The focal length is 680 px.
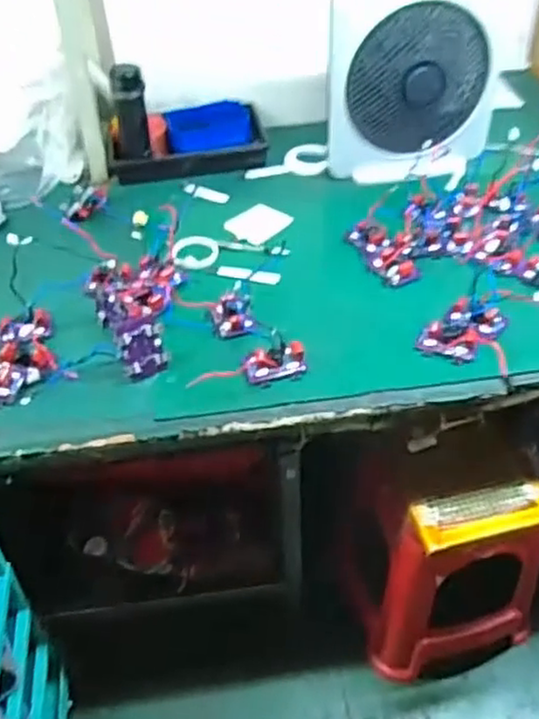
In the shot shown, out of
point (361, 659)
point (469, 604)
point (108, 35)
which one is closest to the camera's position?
point (469, 604)

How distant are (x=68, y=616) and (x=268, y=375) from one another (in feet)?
2.35

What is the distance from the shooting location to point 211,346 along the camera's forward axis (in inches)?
46.70

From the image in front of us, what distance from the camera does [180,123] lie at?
171.7 centimetres

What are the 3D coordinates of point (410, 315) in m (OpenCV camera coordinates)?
(0.254, -0.079, 1.228)

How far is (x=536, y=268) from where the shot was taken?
4.200 feet

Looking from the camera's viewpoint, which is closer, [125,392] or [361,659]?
[125,392]

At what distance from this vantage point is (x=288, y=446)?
1.15 metres

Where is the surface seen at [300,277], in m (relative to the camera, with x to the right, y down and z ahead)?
(0.061, -0.159, 1.323)

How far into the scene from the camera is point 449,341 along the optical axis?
1136mm

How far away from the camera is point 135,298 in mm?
1238

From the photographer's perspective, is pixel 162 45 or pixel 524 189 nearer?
pixel 524 189

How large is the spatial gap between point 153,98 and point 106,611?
1305 mm

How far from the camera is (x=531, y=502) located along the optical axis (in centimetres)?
119.0

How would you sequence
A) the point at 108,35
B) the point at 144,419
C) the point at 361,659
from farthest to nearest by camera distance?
the point at 108,35
the point at 361,659
the point at 144,419

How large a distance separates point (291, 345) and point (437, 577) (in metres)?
0.53

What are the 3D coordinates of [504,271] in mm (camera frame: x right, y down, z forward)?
(431, -162, 1247)

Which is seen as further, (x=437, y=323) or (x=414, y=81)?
(x=414, y=81)

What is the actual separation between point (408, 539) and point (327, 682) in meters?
0.47

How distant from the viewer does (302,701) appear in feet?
4.74

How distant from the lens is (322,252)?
1.38 meters

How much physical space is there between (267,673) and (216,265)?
88.0 cm

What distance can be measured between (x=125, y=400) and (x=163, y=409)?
0.07 metres
